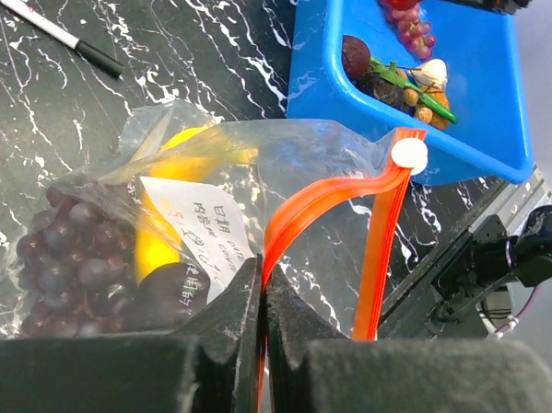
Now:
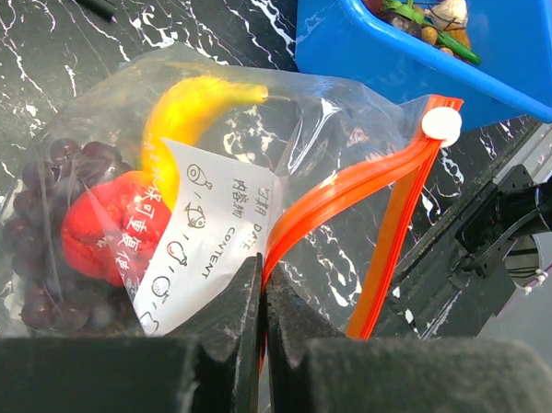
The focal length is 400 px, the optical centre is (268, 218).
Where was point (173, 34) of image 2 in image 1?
[175, 91]
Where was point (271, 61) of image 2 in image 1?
[264, 116]
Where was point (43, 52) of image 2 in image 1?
[54, 108]
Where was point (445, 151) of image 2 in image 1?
[424, 200]
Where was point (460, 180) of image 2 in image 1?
[437, 229]
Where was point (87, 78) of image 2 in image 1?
[93, 132]
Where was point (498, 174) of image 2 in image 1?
[473, 223]
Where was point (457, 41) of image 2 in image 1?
[436, 102]
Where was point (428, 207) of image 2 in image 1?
[407, 255]
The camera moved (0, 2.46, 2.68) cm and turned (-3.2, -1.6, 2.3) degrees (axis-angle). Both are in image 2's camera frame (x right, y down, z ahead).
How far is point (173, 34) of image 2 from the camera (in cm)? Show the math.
Same point in image 1: (175, 91)
Lens distortion: small
With the camera's turn undone = (175, 91) rotated by (3.2, 1.6, -2.3) degrees = (180, 71)
Parallax in y = 71 - 34 = 37 px
Pixels from centre = 71 - 218 = -147 px
Depth = (focal length * move down - pixels from centre * move ahead) / parallax = (400 * 2.46 - (-147) * 2.68) / 37 = (984 - (-393.96)) / 37 = 1377.96 / 37 = 37.2 cm
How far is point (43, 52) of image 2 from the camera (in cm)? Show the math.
Same point in image 1: (54, 108)
Lens distortion: small
With the camera's turn undone = (54, 108) rotated by (3.2, 1.6, -2.3) degrees = (60, 94)
Parallax in y = 94 - 52 = 42 px
Pixels from centre = 94 - 218 = -124 px
Depth = (focal length * move down - pixels from centre * move ahead) / parallax = (400 * 2.46 - (-124) * 2.68) / 42 = (984 - (-332.32)) / 42 = 1316.32 / 42 = 31.3 cm
